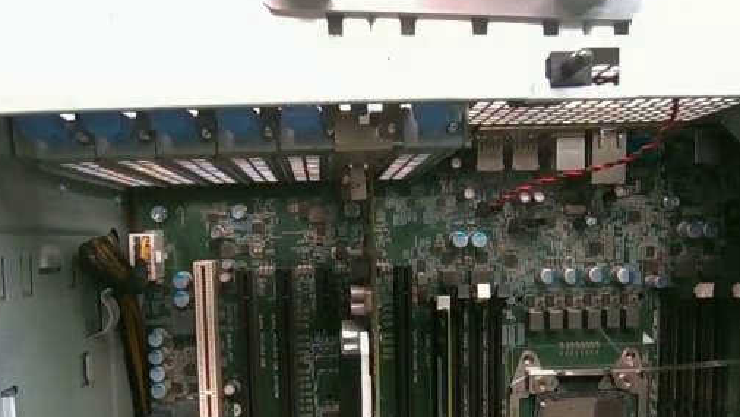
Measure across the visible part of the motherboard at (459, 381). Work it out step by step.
Real span ~ 31.3 cm
Endpoints: (164, 413), (739, 351)
Apparent span = sqrt((739 - 164)**2 + (413 - 351)**2) = 578 px
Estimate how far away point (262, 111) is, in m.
0.187
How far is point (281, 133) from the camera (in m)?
0.190
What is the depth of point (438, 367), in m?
0.301
